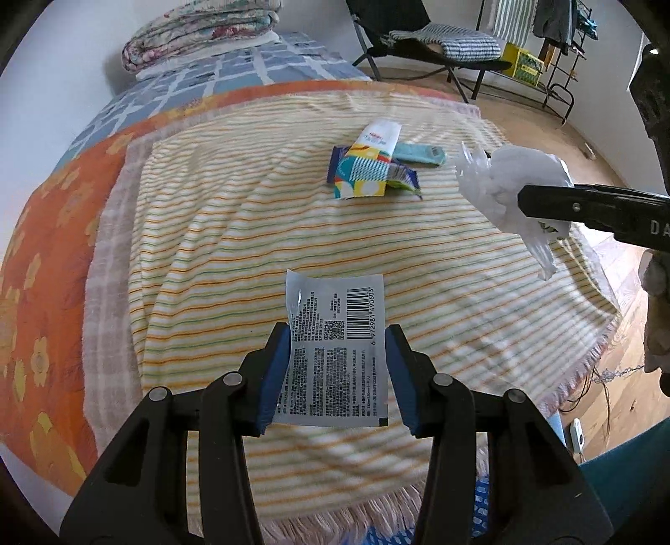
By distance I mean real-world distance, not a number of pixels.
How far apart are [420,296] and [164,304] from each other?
7.73 inches

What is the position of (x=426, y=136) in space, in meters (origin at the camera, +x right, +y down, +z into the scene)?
(0.126, -0.178, 0.312)

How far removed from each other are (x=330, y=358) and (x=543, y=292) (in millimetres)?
231

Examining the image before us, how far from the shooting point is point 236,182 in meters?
0.232

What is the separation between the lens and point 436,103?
38.9 cm

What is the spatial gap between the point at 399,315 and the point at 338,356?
82mm

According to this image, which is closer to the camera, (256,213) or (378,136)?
(256,213)

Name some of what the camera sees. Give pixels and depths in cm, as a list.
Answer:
- striped blanket (235, 250): 19.4 cm
- bag (514, 175): 12.4 cm
- silver wrapper (335, 357): 10.9 cm

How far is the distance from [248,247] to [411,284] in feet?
0.427

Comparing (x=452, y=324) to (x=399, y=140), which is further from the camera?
(x=399, y=140)

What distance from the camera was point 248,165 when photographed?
0.808 feet

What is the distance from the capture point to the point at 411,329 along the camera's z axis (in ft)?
0.567

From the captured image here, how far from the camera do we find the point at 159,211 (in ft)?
0.691

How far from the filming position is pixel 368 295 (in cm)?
12.6

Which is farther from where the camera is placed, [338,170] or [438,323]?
[338,170]

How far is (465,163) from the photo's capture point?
152 millimetres

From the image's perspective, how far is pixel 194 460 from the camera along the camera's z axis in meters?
0.112

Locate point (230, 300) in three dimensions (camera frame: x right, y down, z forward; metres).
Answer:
(-0.076, 0.026, 0.173)
